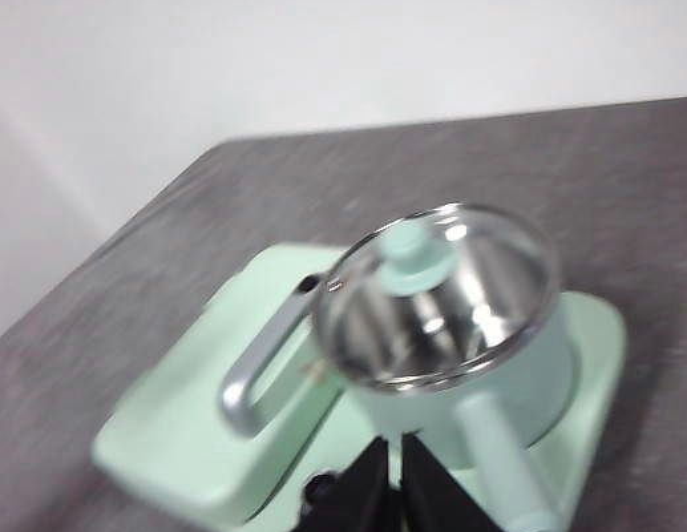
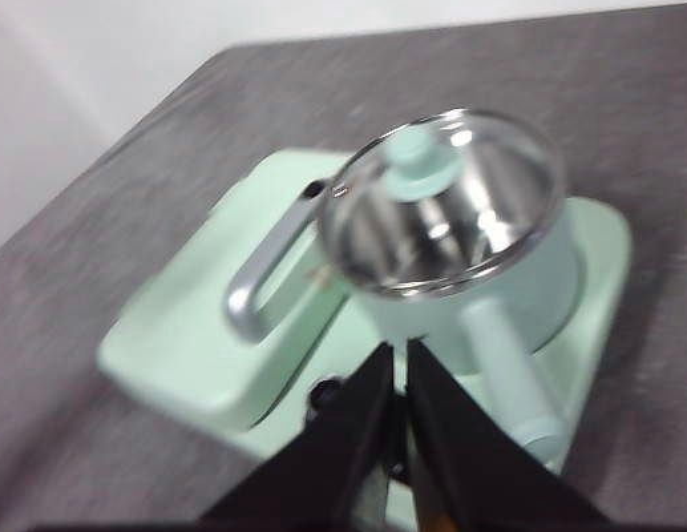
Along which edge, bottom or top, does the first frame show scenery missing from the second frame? top
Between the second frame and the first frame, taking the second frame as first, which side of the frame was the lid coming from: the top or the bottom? the top
